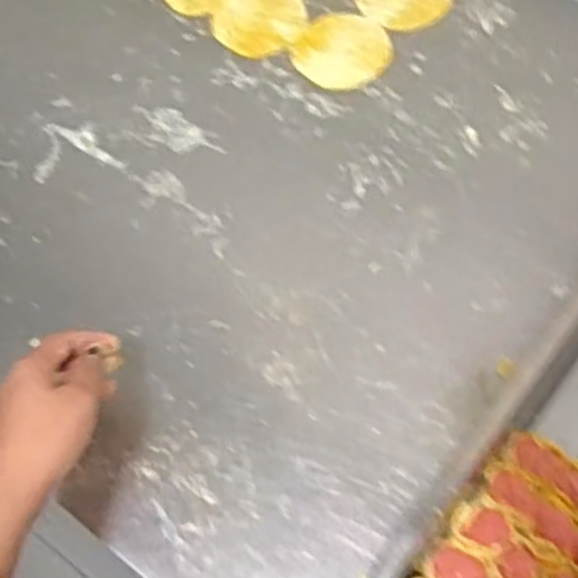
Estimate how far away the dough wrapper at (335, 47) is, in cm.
73.7
